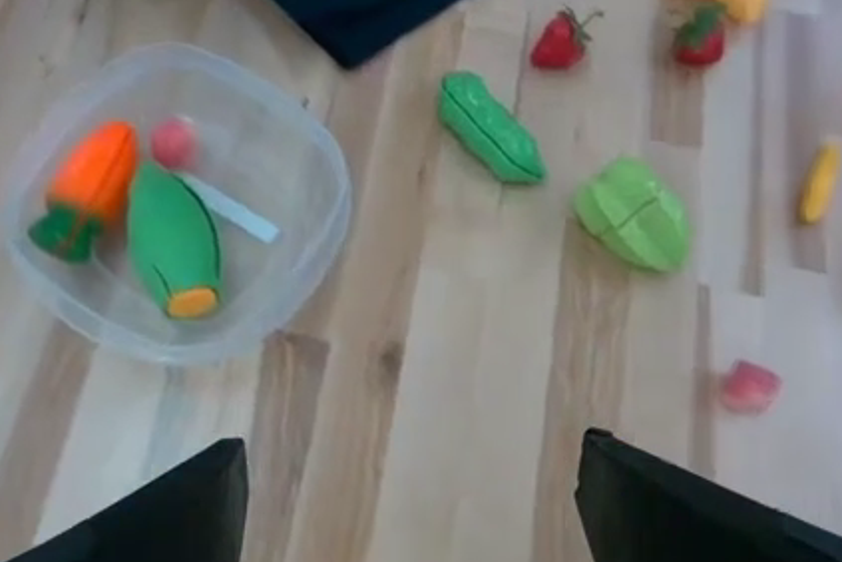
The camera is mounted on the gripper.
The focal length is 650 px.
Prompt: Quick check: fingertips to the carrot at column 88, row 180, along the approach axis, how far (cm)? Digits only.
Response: 27.0

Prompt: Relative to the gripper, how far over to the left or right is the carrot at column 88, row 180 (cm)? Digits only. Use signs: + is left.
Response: 15.5

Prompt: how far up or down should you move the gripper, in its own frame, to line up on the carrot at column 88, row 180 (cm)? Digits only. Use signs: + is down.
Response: -2.3

